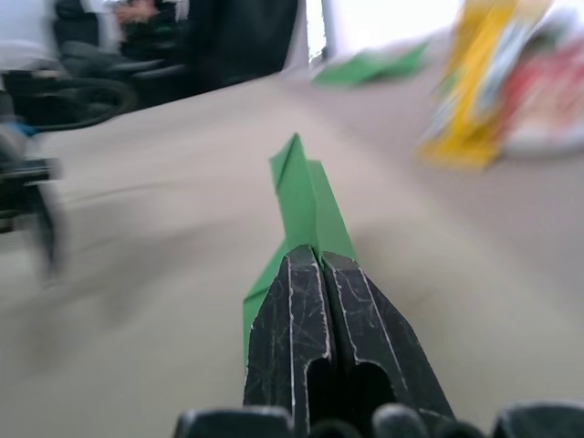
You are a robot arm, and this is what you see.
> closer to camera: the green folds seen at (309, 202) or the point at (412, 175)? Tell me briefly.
The green folds seen at (309, 202) is nearer the lens.
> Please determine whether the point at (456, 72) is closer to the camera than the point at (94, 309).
no
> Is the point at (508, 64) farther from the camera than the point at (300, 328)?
yes
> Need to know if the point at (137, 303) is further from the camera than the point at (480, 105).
no
